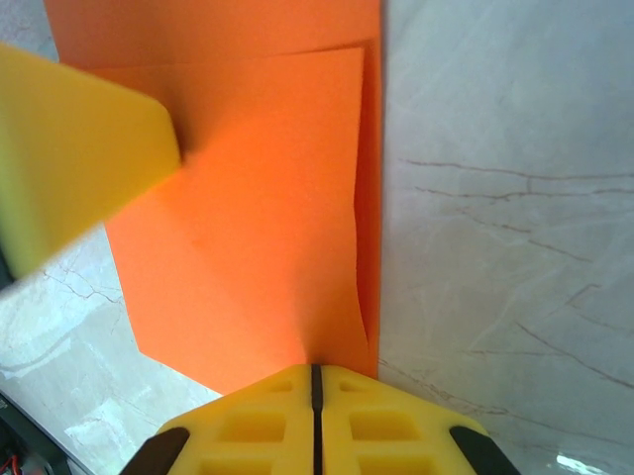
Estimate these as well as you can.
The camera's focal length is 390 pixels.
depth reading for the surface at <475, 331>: 67 mm
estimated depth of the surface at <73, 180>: 62 mm
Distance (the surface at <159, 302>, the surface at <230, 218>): 49 mm
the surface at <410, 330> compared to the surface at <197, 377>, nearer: the surface at <410, 330>
